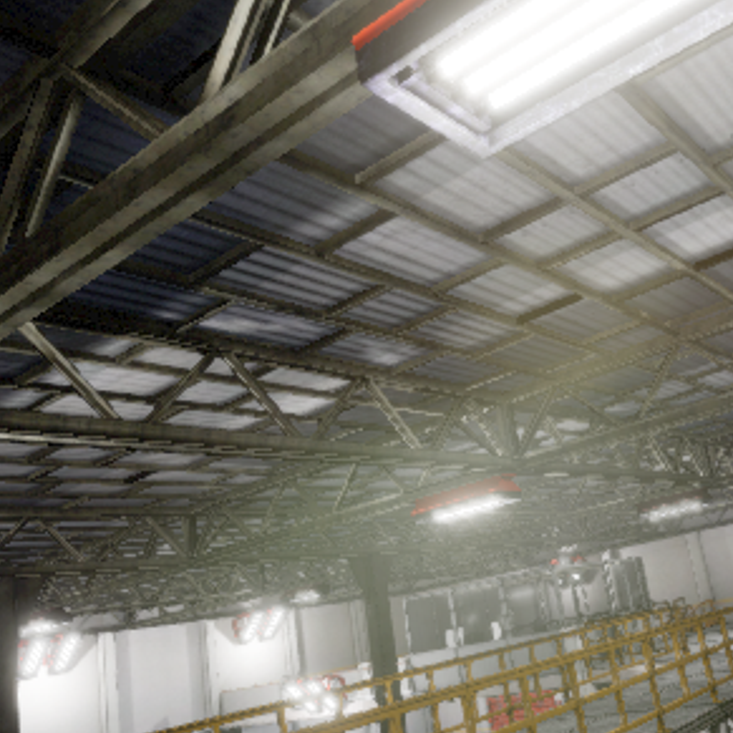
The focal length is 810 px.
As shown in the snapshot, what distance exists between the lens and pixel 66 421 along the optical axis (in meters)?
6.96

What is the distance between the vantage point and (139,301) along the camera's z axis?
7411 millimetres

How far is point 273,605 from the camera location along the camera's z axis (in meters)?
35.9

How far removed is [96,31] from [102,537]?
1560 cm

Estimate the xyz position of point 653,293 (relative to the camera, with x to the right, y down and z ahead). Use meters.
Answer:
(3.17, -0.80, 8.44)

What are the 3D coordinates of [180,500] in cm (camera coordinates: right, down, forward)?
(-325, 251, 1582)

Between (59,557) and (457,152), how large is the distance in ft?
54.8

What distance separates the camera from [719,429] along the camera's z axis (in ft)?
54.0

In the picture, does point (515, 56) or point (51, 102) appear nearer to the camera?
point (515, 56)

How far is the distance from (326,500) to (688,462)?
9.67m

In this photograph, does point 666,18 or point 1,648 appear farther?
point 1,648

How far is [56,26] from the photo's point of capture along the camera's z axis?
4.36 meters

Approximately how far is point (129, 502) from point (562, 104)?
14.0 m

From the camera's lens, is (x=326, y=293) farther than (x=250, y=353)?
No

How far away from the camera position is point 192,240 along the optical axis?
255 inches

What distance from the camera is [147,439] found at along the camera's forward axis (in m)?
7.38

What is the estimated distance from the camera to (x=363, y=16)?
2854 millimetres

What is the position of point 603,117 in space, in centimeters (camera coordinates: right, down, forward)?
(162, -168, 530)

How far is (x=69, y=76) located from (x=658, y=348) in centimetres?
759

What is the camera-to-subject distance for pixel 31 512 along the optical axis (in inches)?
571

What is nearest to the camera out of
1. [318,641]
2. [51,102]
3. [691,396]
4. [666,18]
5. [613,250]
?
[666,18]

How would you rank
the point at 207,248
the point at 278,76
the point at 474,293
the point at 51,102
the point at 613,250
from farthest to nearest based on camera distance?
the point at 474,293
the point at 613,250
the point at 207,248
the point at 51,102
the point at 278,76

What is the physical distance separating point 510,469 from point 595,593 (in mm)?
26066
